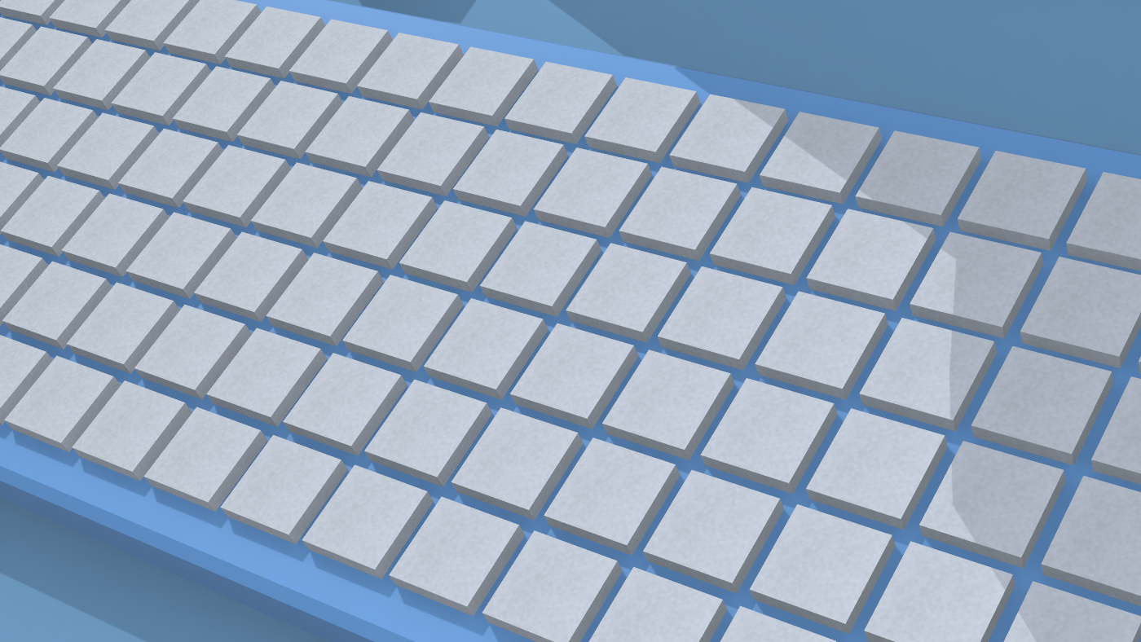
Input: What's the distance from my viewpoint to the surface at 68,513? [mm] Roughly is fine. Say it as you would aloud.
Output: three hundred thirty-seven millimetres
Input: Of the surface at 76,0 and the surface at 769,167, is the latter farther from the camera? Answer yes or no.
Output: no
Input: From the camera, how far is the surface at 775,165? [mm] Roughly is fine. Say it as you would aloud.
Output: three hundred twenty-nine millimetres
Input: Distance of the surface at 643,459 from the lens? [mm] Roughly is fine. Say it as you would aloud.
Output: two hundred ninety-six millimetres
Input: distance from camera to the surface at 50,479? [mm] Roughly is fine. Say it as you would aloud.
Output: three hundred thirty-eight millimetres
